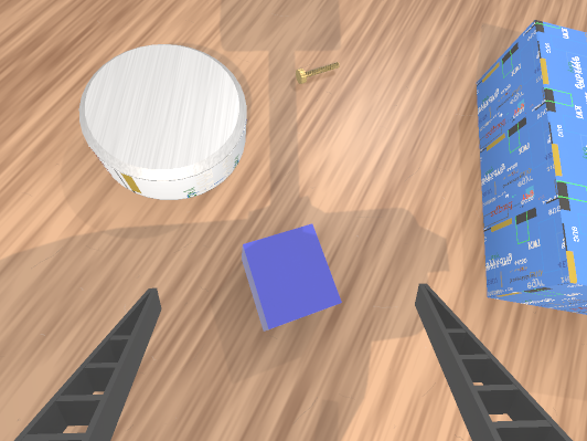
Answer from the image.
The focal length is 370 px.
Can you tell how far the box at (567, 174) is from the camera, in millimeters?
Approximately 184 millimeters
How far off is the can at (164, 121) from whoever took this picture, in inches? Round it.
Approximately 7 inches
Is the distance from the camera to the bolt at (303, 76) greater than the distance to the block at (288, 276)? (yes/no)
Yes
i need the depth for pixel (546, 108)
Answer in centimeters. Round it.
Approximately 20 centimeters
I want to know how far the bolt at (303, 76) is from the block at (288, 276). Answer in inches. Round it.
Approximately 5 inches
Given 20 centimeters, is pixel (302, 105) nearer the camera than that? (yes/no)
No
